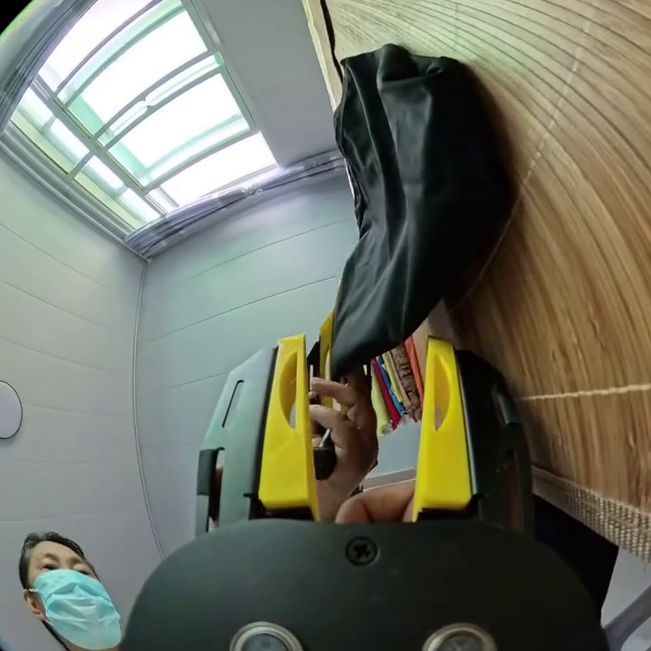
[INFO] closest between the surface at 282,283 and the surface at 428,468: the surface at 428,468
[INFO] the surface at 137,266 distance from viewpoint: 9.2 feet
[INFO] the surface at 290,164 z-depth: 7.4 feet
